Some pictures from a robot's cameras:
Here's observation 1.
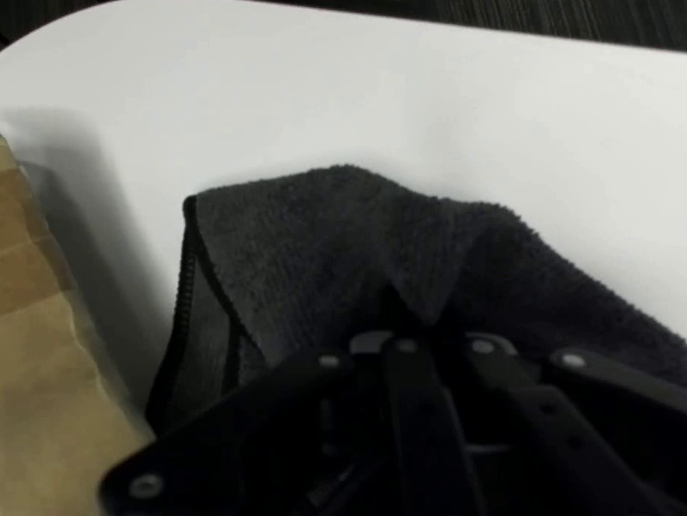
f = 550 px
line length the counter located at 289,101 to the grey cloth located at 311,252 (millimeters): 66
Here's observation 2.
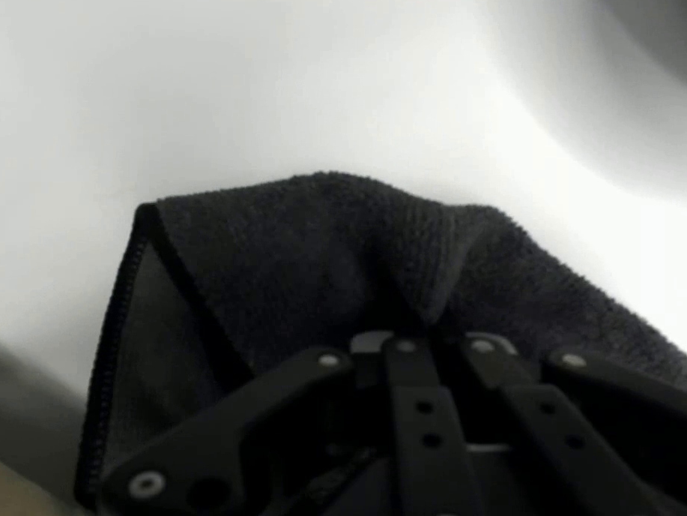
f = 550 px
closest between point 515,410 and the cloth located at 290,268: point 515,410
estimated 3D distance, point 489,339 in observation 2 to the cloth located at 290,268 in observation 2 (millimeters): 56
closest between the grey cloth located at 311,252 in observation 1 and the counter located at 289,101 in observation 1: grey cloth
